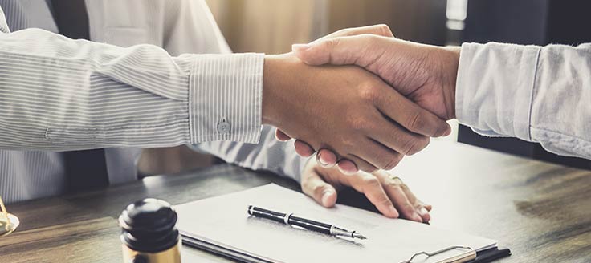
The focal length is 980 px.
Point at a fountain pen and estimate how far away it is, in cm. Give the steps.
Pixel: (303, 223)
Edge pixels: (248, 209), (365, 238)
Size in pixels = sqrt((365 - 248)**2 + (238 - 209)**2) = 121 px
True size ~ 11.7 cm
Depth = focal length * true size / size in pixels = 980 * 11.7 / 121 = 94.8 cm
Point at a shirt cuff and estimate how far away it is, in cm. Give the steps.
Pixel: (496, 88)
Edge pixels: (495, 135), (497, 43)
Size in pixels = sqrt((497 - 495)**2 + (135 - 43)**2) = 92 px
True size ~ 10.0 cm
Depth = focal length * true size / size in pixels = 980 * 10.0 / 92 = 106.5 cm
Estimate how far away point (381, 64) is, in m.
1.135
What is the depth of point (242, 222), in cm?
97.3
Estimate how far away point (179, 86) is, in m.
1.040
